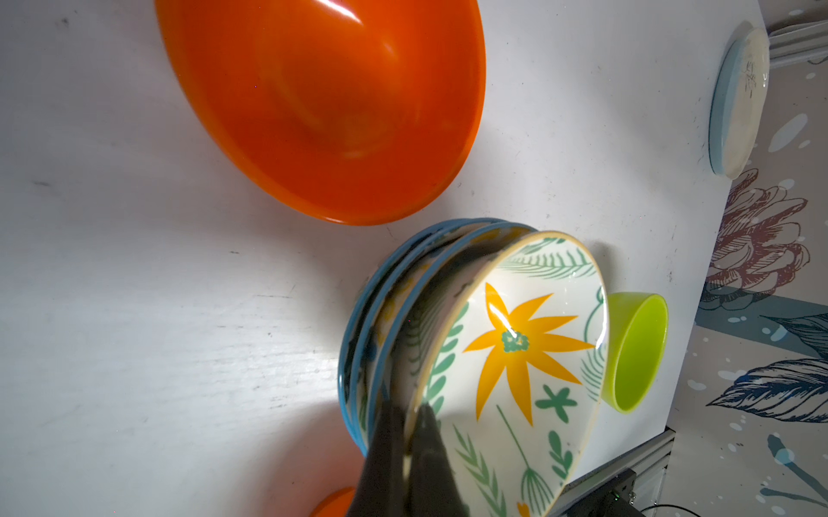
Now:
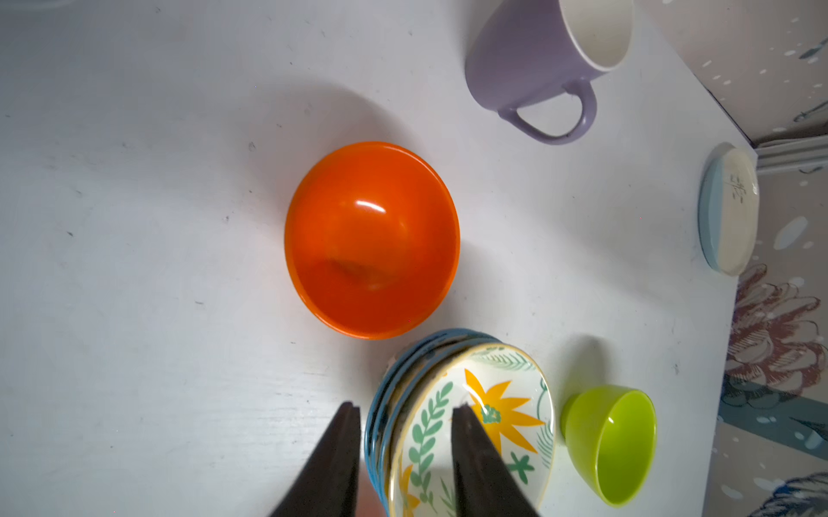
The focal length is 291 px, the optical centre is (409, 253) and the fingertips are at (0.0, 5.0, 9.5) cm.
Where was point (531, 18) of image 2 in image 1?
out of view
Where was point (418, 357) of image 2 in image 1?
[420, 256]
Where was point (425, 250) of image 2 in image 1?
[428, 94]
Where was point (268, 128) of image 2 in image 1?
out of view
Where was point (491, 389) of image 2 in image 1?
[518, 308]
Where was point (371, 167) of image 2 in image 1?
out of view
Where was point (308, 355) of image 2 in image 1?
[261, 271]
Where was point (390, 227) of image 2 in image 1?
[370, 48]
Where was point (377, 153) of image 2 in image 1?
out of view
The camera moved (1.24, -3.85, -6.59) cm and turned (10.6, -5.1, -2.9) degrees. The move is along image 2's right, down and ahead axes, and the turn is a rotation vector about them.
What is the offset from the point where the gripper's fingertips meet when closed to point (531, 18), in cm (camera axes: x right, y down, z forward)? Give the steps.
In image 1: out of view, so can't triangulate
Estimated depth ≈ 18.8 cm
Right of the camera ≈ 8.0 cm
Down from the camera ≈ -14.2 cm
From the fingertips = (right, down, depth) - fingertips = (8.0, -14.2, 18.8) - (0.0, 5.0, 9.5) = (8.0, -19.2, 9.3) cm
Between the fingers? no
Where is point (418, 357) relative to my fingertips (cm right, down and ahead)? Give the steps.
In image 1: (420, 256)
Lens distortion: small, but non-square pixels can throw off triangulation
Estimated depth ≈ 17.6 cm
Right of the camera ≈ 0.6 cm
Down from the camera ≈ 5.9 cm
From the fingertips = (right, down, depth) - fingertips = (0.6, 5.9, 17.6) - (0.0, 5.0, 9.5) = (0.6, 0.9, 8.1) cm
Between the fingers? no
